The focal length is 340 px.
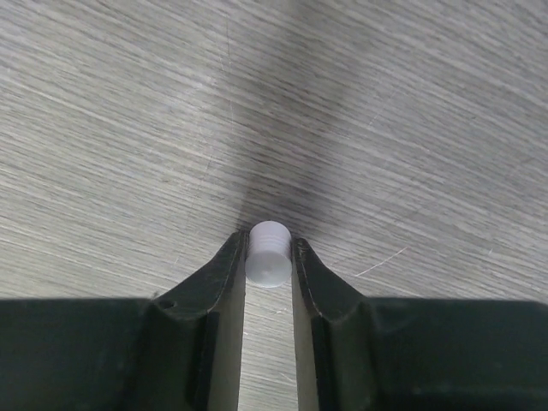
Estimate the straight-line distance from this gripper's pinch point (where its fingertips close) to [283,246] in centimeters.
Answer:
1.6

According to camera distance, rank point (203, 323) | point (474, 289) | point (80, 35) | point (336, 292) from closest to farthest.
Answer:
point (203, 323) → point (336, 292) → point (80, 35) → point (474, 289)

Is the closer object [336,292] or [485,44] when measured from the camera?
[336,292]

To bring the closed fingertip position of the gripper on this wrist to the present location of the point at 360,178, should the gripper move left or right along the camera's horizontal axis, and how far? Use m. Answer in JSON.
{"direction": "right", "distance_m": 0.038}

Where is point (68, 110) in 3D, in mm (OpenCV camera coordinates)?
(-78, -35, 125)

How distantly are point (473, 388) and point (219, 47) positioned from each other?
0.117m

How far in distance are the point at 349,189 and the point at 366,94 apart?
0.127 feet

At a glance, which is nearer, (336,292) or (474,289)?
(336,292)

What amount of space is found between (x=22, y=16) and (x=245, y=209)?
0.334 feet

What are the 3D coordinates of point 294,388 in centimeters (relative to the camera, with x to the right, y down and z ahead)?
(1.2, 11.1, 20.2)

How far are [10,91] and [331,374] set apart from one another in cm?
14.3

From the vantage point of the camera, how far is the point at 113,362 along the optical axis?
35 mm

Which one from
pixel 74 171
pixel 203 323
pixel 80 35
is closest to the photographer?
pixel 203 323

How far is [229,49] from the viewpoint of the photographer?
0.116 metres

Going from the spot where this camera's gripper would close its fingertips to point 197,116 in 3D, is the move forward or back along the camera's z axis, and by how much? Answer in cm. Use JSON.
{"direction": "back", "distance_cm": 2.3}

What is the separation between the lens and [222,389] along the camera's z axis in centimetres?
8.2

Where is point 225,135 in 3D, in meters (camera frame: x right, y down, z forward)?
(-0.019, -0.027, 0.130)

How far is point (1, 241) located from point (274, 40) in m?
0.149

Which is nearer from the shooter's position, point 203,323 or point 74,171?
point 203,323

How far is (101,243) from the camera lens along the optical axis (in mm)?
152

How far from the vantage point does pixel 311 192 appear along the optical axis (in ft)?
0.463

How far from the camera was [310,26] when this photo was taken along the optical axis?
0.370 feet

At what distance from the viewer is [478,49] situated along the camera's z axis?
116mm

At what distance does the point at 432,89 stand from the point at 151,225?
126mm

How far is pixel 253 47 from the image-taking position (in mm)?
115

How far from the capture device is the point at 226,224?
148 millimetres

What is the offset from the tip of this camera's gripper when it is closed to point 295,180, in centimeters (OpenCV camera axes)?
(1.1, -2.8, -1.1)
